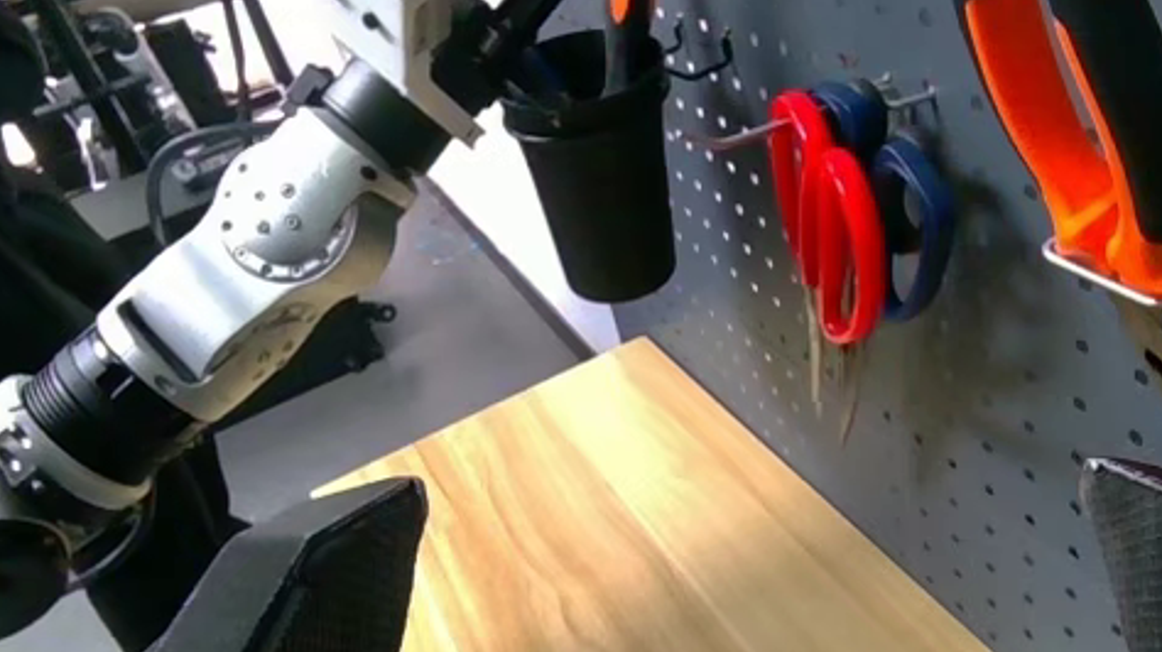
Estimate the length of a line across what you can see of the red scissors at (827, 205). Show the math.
Physical size ≈ 8.8 cm
Opposite edges: (793, 92), (867, 336)
Size in pixels = sqrt((867 - 793)^2 + (336 - 92)^2) = 255 px
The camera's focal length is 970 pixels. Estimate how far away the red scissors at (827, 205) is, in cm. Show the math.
Distance from the camera = focal length * physical size / size in pixels = 970 * 8.8 / 255 = 33.5 cm
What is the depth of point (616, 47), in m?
0.437
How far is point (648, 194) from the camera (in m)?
0.465
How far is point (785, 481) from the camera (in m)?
0.622
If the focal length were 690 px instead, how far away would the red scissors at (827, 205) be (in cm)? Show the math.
Distance from the camera = focal length * physical size / size in pixels = 690 * 8.8 / 255 = 23.8 cm
